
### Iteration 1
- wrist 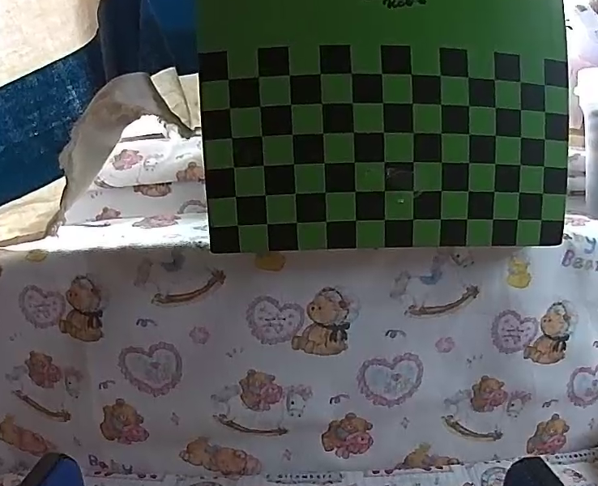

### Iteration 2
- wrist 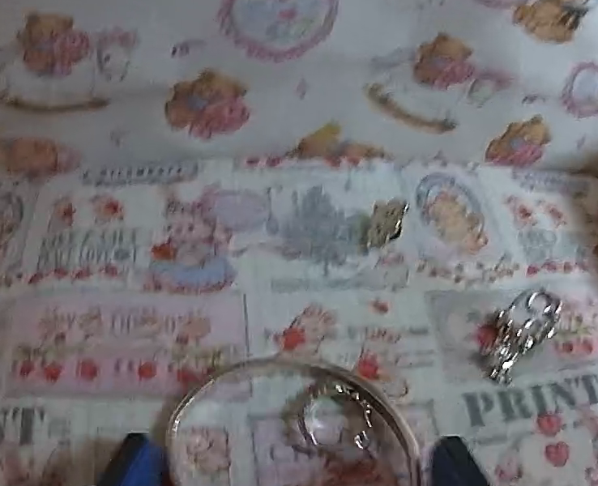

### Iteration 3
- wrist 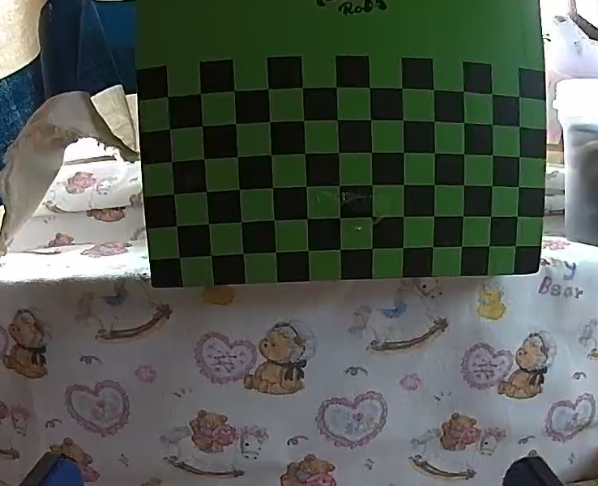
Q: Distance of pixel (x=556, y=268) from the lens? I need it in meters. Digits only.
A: 0.236
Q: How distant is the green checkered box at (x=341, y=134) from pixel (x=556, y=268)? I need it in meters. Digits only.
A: 0.135
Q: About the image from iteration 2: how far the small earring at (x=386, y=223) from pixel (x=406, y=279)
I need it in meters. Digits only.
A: 0.024
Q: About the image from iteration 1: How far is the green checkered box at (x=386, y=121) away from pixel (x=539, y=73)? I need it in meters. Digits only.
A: 0.081
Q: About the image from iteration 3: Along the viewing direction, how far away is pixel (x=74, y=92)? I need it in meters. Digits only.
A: 0.193
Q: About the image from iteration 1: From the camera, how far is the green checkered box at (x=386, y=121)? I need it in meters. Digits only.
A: 0.216
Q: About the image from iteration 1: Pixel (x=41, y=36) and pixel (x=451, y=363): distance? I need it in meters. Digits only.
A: 0.301
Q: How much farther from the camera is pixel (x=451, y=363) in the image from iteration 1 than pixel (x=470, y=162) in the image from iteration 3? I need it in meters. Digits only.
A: 0.064
